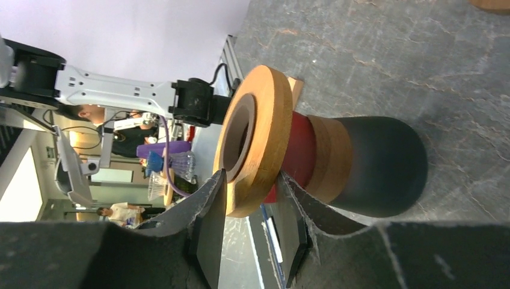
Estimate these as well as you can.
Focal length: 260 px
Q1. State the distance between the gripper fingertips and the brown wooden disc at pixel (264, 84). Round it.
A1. 2 inches

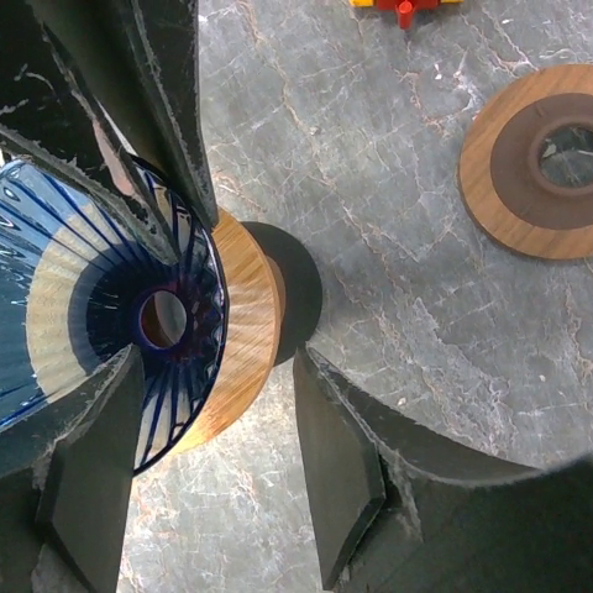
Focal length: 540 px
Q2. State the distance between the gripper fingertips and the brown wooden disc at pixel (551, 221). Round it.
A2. 9 inches

